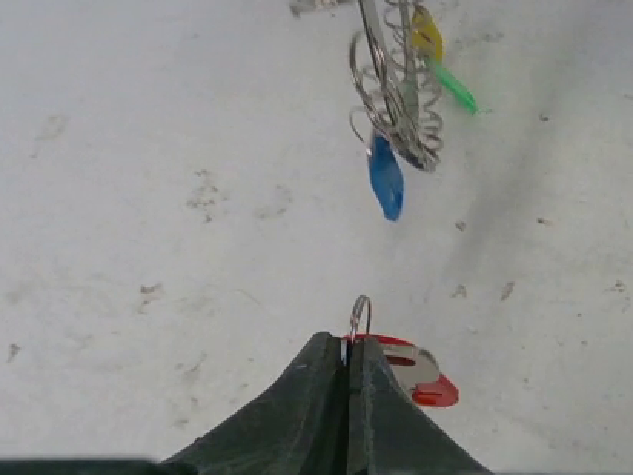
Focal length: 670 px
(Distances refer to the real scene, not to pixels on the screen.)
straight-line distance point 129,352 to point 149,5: 26.0 centimeters
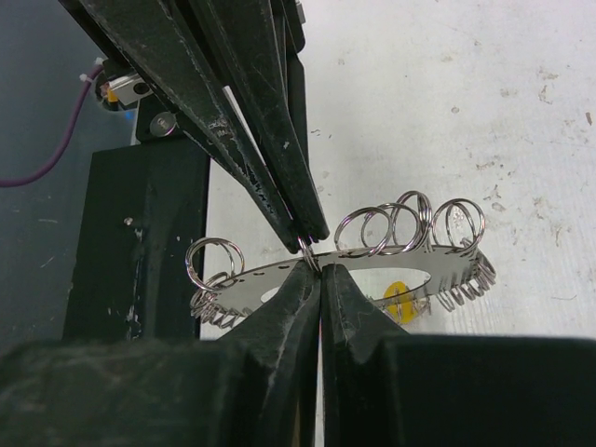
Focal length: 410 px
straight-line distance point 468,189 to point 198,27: 28.1 centimeters
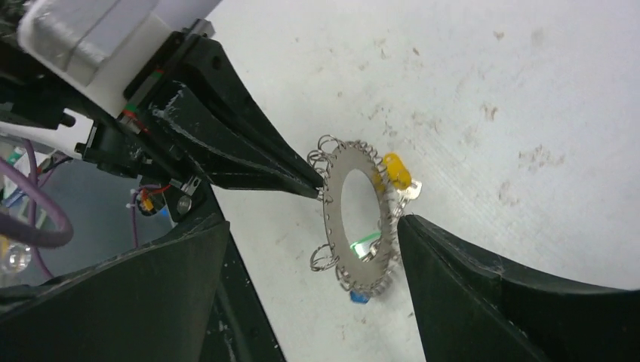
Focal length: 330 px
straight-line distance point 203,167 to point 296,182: 6.5 centimeters
